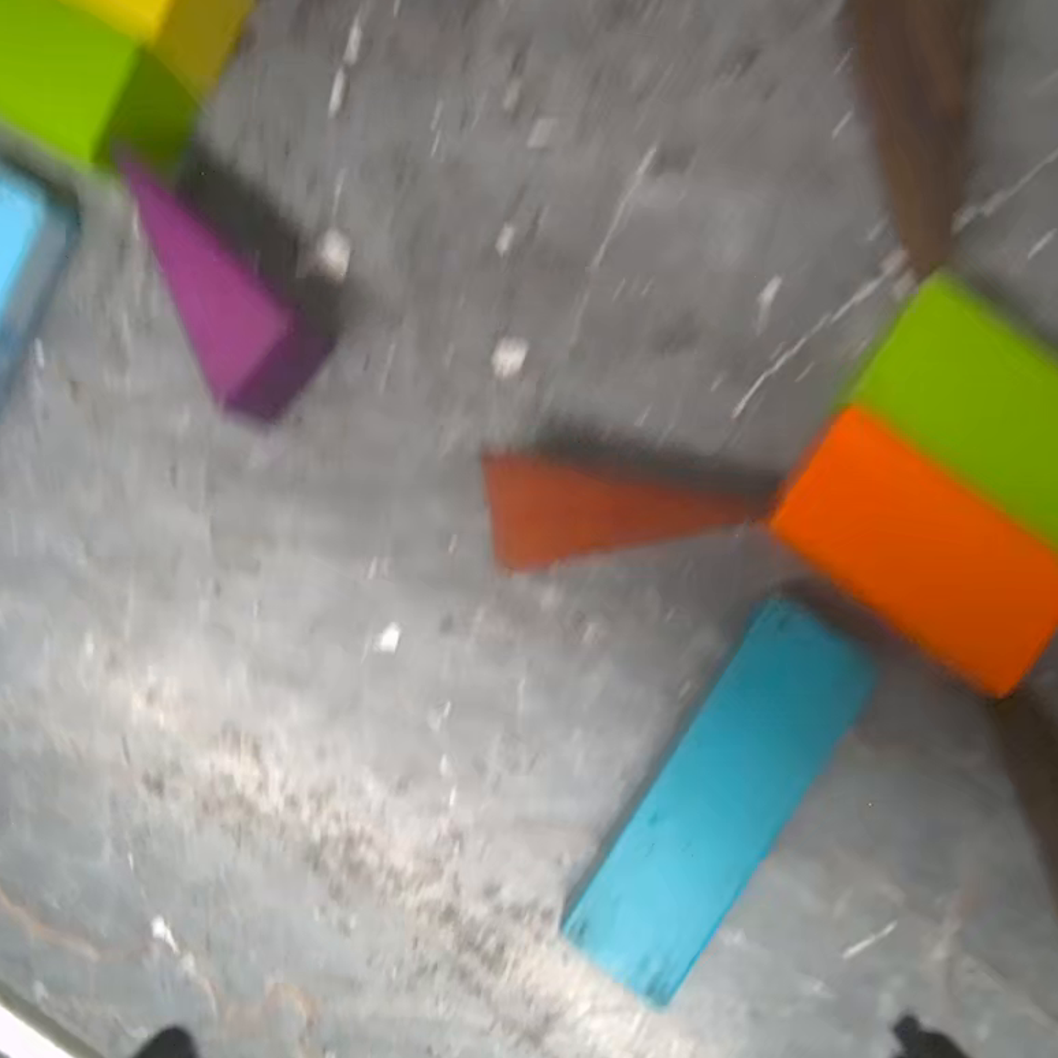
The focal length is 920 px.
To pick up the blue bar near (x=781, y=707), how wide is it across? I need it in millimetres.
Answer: About 29 millimetres
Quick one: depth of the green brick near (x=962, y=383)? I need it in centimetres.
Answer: About 19.1 centimetres
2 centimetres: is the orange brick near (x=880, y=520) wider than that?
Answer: Yes
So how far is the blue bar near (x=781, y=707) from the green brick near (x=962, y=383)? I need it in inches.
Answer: About 3.0 inches
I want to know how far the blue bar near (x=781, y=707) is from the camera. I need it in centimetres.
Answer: About 20.9 centimetres
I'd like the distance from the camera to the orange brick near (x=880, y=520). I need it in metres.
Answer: About 0.193 metres
